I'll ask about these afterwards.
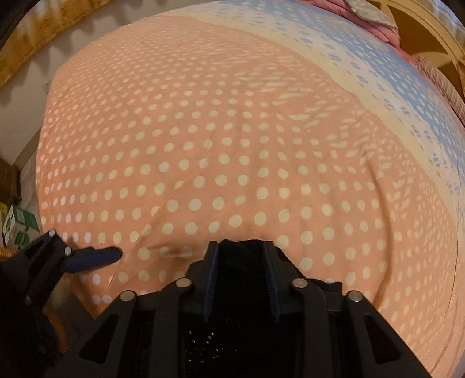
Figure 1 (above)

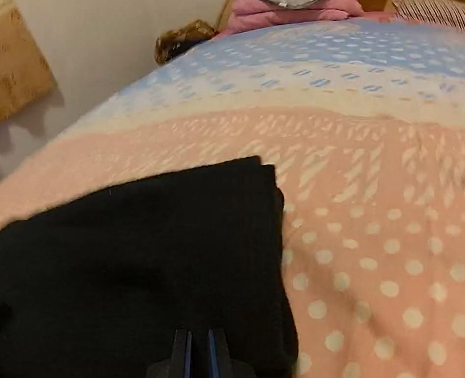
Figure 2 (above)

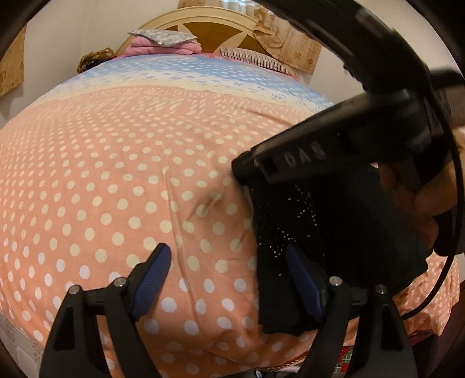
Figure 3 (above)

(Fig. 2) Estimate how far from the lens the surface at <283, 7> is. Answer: ~107.4 centimetres.
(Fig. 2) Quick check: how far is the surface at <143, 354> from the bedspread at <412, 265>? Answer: ~13.0 centimetres.
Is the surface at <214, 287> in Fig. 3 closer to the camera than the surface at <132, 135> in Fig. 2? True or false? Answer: True.
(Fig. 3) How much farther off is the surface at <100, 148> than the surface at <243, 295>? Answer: ~5.6 centimetres.
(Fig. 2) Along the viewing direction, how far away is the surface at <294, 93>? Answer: ~36.0 centimetres.
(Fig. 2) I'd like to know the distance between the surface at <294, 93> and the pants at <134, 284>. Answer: ~31.0 centimetres.
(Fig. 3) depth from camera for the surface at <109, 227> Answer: ~11.0 centimetres.
